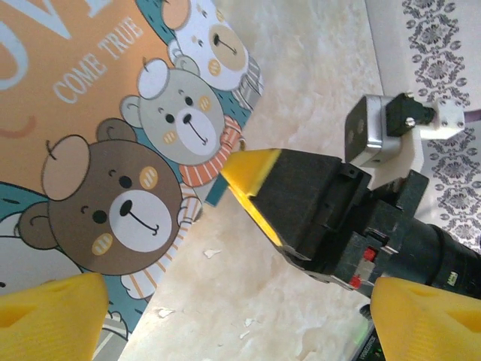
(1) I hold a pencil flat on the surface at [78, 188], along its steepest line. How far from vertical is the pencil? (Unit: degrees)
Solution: 88
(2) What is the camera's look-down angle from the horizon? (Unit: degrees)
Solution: 46
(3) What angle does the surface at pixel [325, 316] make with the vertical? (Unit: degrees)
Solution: 90
